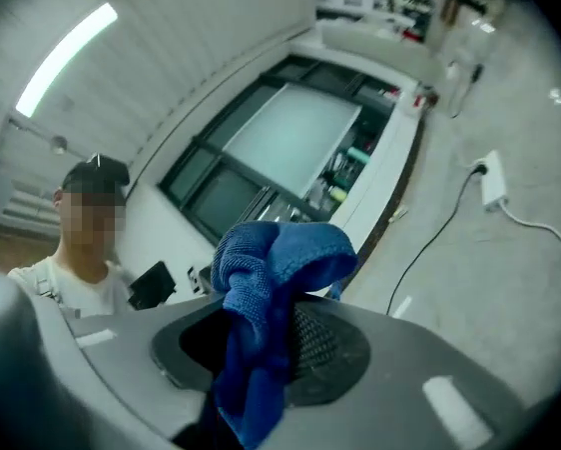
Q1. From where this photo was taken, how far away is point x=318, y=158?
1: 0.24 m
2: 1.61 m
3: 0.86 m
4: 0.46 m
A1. 2

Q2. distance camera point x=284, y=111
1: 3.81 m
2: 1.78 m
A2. 2

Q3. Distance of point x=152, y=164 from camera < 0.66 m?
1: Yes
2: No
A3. 2

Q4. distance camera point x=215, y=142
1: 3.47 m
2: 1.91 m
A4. 2

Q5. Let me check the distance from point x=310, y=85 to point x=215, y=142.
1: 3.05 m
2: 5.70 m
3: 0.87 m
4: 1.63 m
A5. 4

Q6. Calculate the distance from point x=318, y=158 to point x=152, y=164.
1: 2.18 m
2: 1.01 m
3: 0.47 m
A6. 1

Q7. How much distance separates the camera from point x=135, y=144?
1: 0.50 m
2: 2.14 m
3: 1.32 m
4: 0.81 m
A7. 3

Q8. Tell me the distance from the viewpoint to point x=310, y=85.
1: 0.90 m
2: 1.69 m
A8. 2

